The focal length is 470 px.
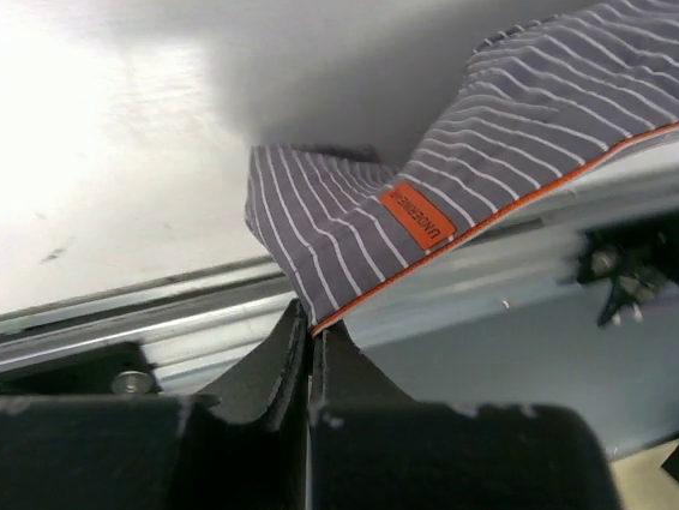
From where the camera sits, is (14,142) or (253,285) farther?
(253,285)

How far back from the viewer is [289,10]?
0.253 metres

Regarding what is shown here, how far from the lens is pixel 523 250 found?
0.429m

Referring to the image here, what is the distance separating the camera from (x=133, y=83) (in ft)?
0.823

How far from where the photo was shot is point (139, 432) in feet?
0.104

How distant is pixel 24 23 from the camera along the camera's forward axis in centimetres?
22.1

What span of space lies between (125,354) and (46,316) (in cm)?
6.3

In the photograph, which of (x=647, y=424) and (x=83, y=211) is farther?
(x=647, y=424)

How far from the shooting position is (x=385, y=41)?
0.279m

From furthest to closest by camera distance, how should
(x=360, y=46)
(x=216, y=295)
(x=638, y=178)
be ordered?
(x=638, y=178) → (x=216, y=295) → (x=360, y=46)

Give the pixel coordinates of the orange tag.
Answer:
(418,219)

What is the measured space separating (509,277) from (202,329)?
281 mm

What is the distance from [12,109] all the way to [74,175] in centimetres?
4.5

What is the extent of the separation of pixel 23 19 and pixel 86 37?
27mm

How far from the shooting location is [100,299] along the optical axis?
1.065 ft

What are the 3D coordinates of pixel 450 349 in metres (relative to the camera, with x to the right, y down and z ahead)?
(0.113, 0.097, 0.484)

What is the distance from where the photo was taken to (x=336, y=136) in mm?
305

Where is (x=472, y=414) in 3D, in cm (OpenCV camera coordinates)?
(0.9, 1.1, 3.3)
